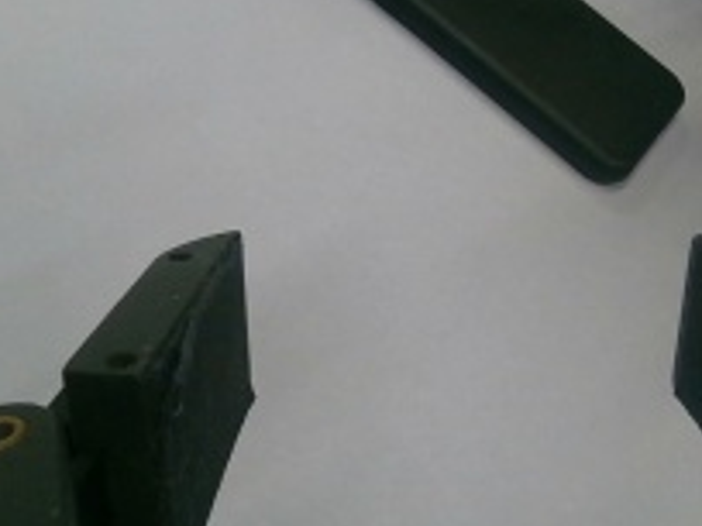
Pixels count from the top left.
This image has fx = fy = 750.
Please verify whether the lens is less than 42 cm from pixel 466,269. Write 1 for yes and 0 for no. 1
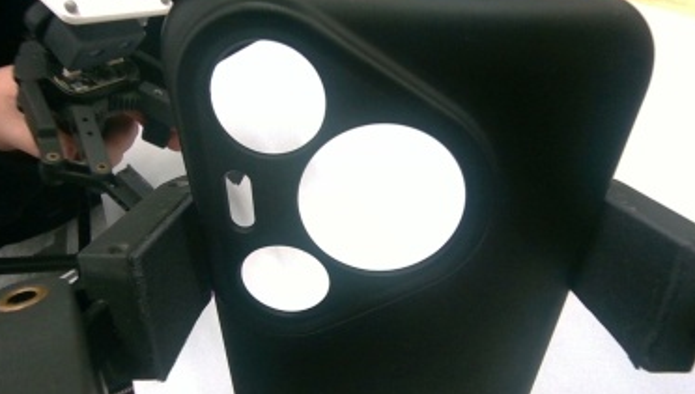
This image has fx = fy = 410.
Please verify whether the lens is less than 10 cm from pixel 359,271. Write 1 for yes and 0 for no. 1
